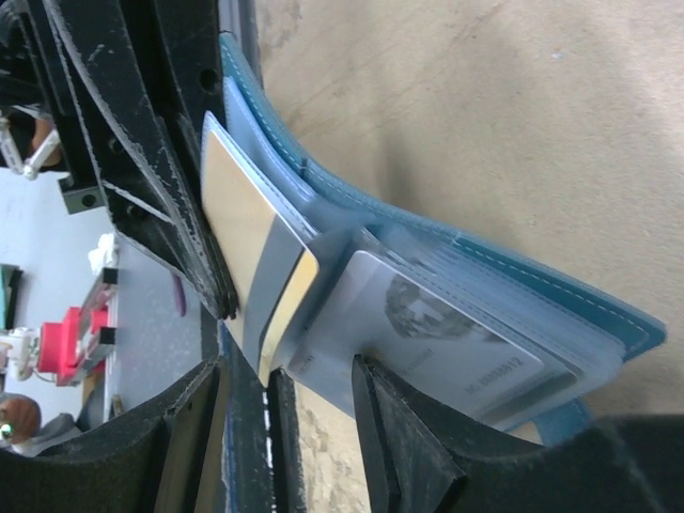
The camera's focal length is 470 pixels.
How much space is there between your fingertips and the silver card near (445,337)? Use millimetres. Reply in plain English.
I'd put it at 51 mm.

